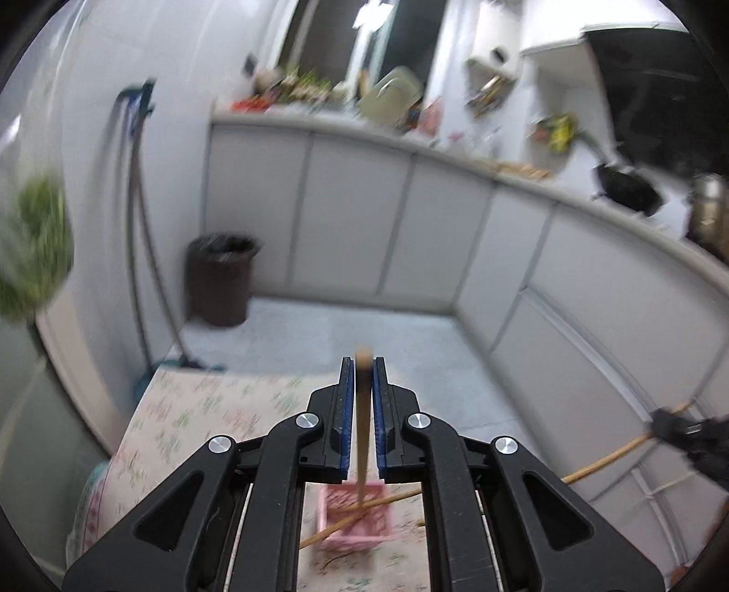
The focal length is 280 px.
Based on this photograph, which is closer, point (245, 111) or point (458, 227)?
point (245, 111)

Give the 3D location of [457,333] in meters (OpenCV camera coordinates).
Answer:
(0.449, 0.172, 1.304)

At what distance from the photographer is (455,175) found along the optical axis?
1055 millimetres

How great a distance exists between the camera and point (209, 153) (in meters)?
0.851

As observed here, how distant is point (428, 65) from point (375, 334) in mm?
1706

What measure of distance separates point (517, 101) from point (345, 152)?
121.5 cm

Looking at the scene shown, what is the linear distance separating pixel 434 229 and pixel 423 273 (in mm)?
214

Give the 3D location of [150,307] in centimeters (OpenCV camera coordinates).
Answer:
(-62.1, 2.8, 64.1)

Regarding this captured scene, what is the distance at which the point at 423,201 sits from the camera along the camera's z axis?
109.5cm

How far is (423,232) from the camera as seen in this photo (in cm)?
116.5

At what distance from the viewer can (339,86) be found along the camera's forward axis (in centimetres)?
125.9

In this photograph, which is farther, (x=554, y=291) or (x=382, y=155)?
(x=382, y=155)

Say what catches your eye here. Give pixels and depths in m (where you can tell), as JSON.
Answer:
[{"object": "wooden chopstick", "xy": [363, 424], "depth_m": 0.116}, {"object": "pink basket", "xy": [365, 528]}]

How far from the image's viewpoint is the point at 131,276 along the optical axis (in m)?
0.434

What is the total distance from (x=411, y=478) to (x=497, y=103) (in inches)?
78.85

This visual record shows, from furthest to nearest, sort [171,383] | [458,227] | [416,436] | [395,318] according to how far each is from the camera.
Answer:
[395,318] → [458,227] → [171,383] → [416,436]

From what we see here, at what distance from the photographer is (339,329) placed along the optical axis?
1.142 m

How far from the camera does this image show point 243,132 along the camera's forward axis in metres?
0.843
